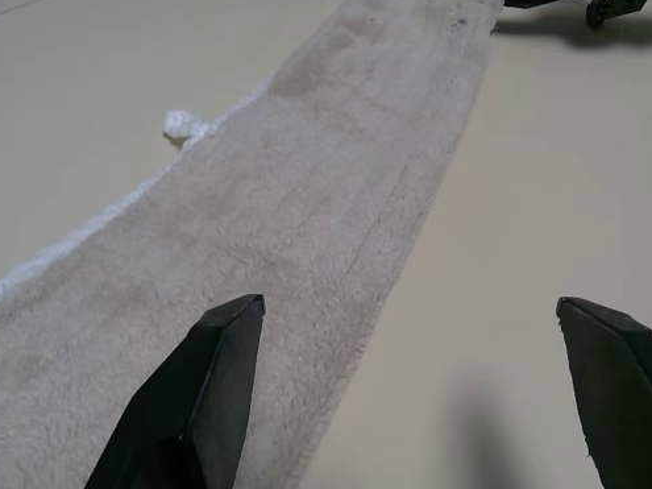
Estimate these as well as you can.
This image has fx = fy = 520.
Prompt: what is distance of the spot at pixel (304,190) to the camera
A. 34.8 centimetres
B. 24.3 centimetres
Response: B. 24.3 centimetres

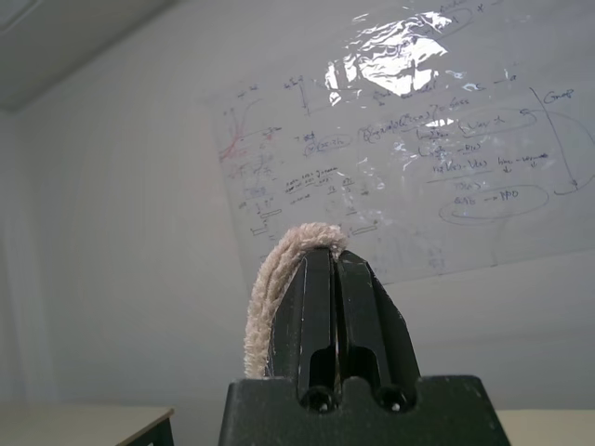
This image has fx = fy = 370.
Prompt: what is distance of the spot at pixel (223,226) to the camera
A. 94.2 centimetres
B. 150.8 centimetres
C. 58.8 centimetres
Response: B. 150.8 centimetres

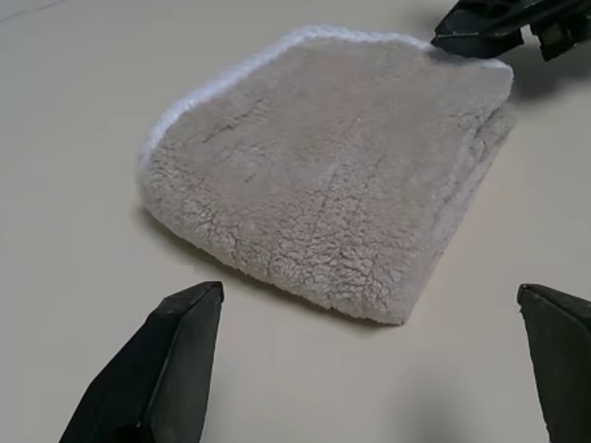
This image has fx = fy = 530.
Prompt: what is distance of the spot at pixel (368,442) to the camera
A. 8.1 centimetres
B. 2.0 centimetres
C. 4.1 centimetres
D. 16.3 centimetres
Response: D. 16.3 centimetres

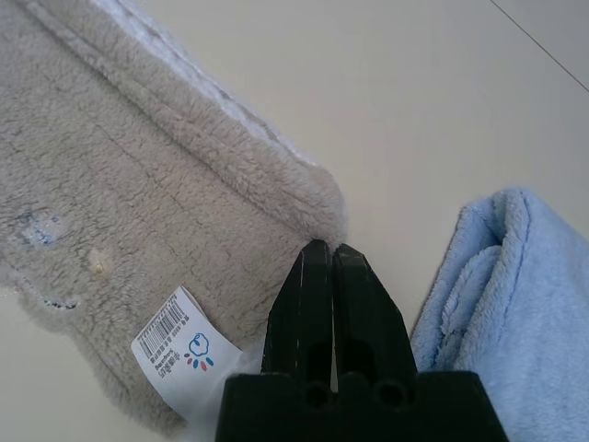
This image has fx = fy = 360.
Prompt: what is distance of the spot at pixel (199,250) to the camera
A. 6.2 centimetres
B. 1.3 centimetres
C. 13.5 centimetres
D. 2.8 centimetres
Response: C. 13.5 centimetres

